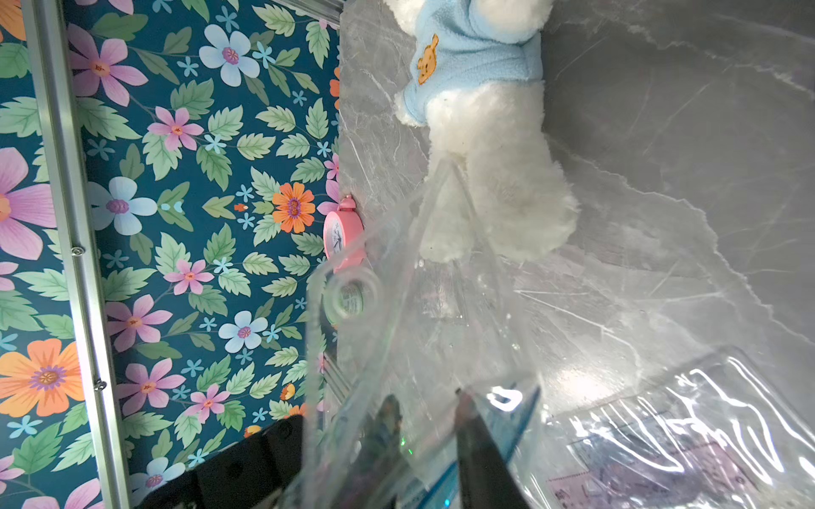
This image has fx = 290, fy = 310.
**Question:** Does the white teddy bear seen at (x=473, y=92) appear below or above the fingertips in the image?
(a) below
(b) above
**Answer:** (b)

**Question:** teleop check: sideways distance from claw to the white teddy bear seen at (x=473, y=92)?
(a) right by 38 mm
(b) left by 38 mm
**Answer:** (a)

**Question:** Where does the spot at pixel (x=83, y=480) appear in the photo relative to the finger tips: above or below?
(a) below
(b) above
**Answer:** (a)

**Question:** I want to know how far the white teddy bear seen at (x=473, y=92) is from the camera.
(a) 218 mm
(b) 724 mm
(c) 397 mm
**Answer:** (a)

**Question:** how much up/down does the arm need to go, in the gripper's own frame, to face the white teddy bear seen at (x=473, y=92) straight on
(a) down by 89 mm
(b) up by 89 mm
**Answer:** (b)

